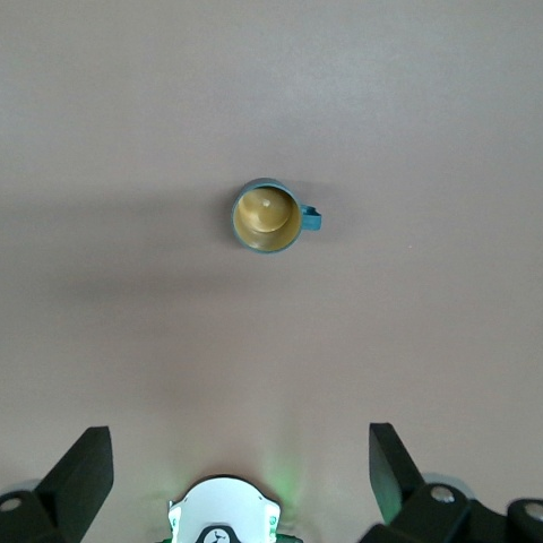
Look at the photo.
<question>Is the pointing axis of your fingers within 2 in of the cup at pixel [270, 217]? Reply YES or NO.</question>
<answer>NO</answer>
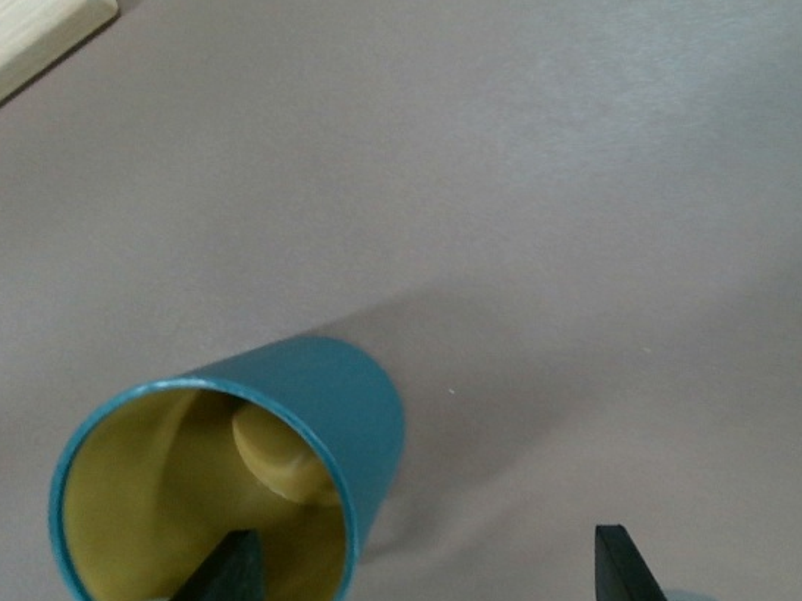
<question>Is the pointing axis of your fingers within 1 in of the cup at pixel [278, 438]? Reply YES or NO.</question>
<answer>NO</answer>
